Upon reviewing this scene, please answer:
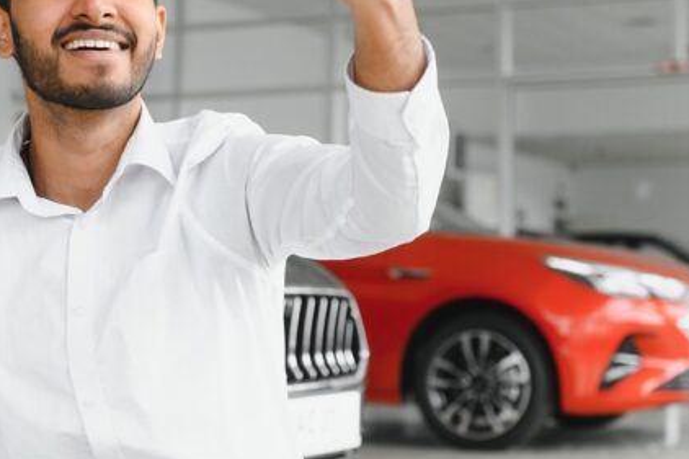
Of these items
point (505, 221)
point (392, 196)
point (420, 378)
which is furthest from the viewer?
point (505, 221)

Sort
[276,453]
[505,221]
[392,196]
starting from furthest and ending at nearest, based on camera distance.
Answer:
[505,221]
[276,453]
[392,196]

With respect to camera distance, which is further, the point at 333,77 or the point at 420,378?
the point at 333,77

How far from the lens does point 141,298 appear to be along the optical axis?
168 centimetres

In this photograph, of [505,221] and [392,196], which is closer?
[392,196]

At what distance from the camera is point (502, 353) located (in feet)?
22.7

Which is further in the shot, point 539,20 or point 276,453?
point 539,20

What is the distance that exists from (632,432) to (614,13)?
7.30 meters

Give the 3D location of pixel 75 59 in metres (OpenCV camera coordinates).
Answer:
(-0.27, -0.17, 1.64)

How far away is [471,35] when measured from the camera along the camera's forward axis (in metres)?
15.1

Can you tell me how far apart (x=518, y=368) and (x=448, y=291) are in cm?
44

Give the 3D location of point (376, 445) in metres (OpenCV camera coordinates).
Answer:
(0.14, 0.97, 7.31)

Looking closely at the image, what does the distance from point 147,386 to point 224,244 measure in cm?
17

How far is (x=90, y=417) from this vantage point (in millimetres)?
1663

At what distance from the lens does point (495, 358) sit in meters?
6.94

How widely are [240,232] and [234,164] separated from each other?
0.08 metres

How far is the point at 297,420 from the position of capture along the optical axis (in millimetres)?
3570

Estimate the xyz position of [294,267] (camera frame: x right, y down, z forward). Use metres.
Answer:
(-0.12, 0.09, 3.88)

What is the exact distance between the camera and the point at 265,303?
1.76 meters

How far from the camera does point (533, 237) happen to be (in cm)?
806

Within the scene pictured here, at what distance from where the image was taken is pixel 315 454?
3648 mm

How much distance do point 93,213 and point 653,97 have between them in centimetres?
1630

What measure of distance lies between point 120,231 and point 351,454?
2.25 m
